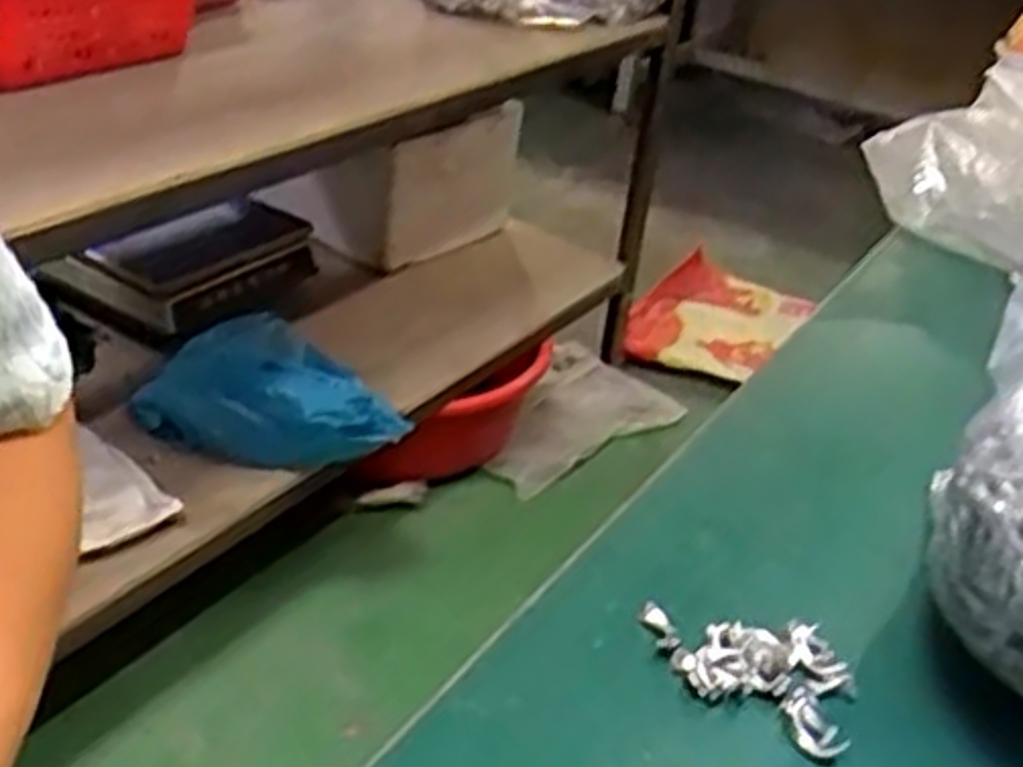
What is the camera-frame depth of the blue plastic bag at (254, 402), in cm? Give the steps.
Edge pixels: (132, 420), (409, 422)
True size across the view ≈ 30.2 cm
Size in pixels = √((409 - 132)² + (422 - 420)²) = 277 px
Focal length ≈ 1200 px
Depth = focal length · true size / size in pixels = 1200 · 30.2 / 277 = 130.8 cm
